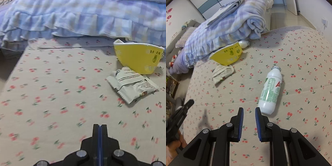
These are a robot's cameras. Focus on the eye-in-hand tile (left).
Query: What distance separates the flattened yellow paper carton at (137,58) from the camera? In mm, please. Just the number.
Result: 249
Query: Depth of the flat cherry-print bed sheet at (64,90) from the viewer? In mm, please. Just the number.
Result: 235
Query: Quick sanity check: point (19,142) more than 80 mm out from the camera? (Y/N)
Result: Y.
